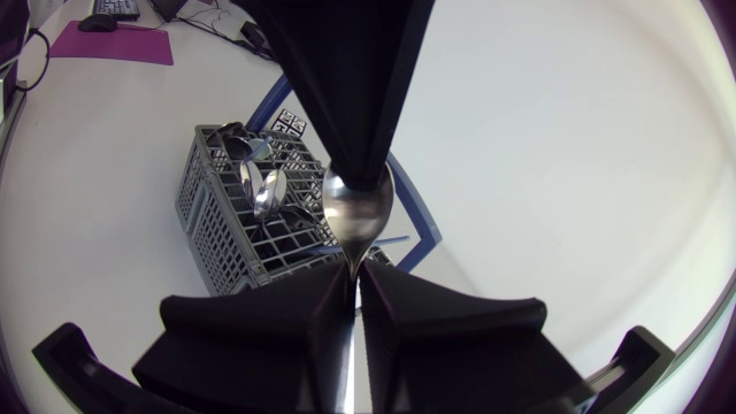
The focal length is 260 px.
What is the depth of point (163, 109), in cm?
34.7
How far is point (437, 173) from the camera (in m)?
0.719
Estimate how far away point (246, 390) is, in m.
0.033
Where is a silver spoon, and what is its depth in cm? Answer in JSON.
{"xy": [358, 213], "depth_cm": 9.6}
